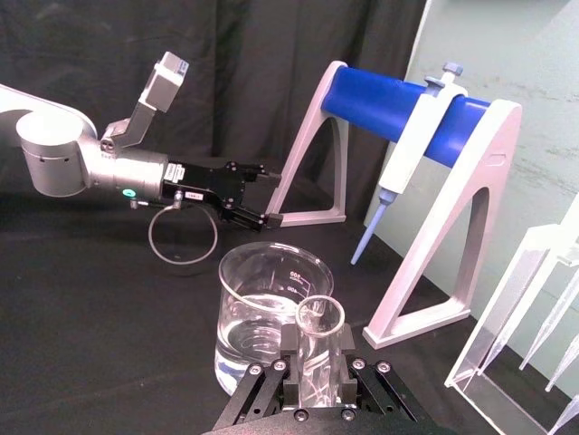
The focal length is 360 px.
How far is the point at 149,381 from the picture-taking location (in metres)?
0.32

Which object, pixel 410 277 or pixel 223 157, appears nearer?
pixel 410 277

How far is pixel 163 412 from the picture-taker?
11.74 inches

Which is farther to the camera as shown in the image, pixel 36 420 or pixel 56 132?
pixel 56 132

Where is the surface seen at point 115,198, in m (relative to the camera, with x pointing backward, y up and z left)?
(-0.610, 0.035, 0.298)

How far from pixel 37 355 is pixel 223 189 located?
0.25 meters

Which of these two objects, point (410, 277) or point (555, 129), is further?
point (555, 129)

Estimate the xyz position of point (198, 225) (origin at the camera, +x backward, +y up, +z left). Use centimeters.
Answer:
(-57.6, -1.1, 14.6)

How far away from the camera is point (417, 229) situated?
0.96 meters

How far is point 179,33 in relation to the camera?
738 millimetres

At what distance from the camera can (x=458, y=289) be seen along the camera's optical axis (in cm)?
46.6

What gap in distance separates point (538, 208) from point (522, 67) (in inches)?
10.88

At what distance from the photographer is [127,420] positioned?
287 millimetres

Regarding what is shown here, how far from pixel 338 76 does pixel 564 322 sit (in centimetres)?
60.8

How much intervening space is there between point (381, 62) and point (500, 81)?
0.948ft

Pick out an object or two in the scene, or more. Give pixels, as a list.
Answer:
- tube [318,344]

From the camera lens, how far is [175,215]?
1.931ft

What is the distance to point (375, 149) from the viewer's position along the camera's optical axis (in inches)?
40.13
